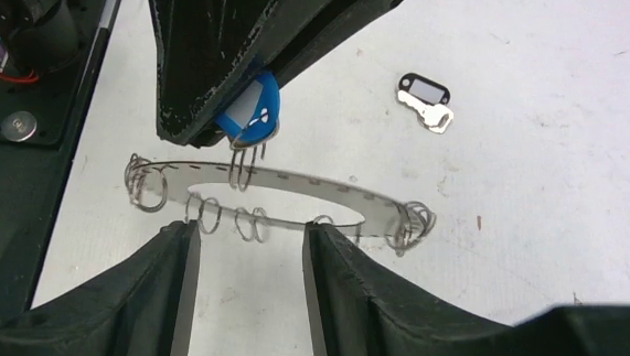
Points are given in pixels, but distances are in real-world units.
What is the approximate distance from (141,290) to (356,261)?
1.86 inches

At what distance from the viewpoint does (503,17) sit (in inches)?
20.41

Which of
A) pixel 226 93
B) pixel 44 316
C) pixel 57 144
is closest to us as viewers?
pixel 44 316

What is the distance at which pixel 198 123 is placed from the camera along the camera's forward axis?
0.454 feet

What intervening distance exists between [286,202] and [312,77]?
0.130 metres

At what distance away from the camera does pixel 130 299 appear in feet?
0.267

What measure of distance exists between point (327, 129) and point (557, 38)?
10.60 inches

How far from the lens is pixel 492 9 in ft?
1.711

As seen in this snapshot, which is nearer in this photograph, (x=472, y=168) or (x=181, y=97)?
(x=181, y=97)

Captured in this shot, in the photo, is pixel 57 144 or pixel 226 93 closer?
pixel 226 93

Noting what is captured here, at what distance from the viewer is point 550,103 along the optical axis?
0.479 m

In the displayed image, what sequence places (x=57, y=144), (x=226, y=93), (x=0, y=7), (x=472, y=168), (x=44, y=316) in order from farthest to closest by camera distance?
(x=472, y=168) → (x=57, y=144) → (x=0, y=7) → (x=226, y=93) → (x=44, y=316)

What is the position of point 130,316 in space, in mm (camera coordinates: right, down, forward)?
(-31, 23, 77)

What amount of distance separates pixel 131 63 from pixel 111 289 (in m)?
0.395

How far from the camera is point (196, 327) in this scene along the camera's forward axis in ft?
1.139

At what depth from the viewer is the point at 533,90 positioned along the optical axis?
1.587 feet

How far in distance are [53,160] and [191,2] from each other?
31.7 cm

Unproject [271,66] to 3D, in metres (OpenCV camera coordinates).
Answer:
(-0.012, -0.031, 0.131)

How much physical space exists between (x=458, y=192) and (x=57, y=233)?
334mm

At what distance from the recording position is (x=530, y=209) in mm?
428

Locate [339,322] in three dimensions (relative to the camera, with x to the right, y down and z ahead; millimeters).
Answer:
(5, 30, 100)

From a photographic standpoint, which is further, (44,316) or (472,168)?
(472,168)

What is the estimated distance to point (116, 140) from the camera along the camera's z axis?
15.73 inches
